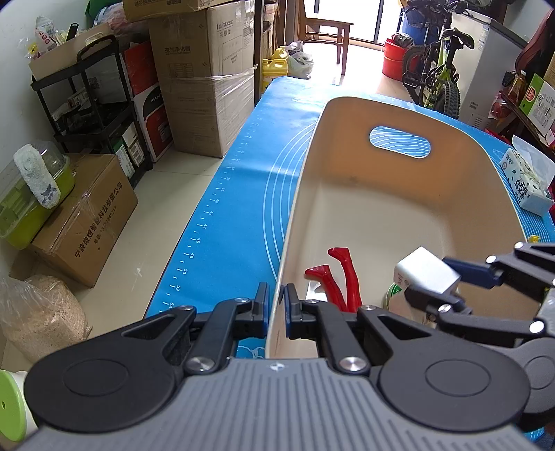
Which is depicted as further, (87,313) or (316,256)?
(87,313)

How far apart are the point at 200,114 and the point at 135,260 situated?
57.8 centimetres

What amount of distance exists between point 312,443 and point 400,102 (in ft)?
2.10

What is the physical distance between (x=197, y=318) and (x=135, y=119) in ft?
3.27

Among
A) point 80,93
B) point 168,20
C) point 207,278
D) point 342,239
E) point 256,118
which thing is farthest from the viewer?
point 80,93

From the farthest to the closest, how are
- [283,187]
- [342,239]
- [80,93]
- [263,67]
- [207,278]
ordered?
[263,67], [80,93], [283,187], [342,239], [207,278]

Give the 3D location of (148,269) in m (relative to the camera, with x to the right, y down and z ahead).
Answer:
(-0.409, 0.133, 0.732)

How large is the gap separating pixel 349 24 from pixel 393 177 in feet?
5.59

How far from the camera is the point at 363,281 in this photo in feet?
0.83

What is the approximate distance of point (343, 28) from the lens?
1376mm

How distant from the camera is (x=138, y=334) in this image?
0.07 m

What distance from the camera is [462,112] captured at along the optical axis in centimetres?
114.3

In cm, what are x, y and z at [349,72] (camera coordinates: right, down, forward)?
(56.5, -123.1, 174.9)

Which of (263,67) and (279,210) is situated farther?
(263,67)

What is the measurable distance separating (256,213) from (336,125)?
137mm

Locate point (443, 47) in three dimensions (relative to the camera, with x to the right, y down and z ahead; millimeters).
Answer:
(694, -758, 728)

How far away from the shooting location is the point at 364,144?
0.29 m

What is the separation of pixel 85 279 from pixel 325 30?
279.4cm

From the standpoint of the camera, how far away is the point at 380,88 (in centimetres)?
161.4

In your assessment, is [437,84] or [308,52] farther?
[308,52]

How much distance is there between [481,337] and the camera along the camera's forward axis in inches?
3.52

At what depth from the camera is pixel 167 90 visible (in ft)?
2.67

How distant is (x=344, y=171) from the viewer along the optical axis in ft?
1.05
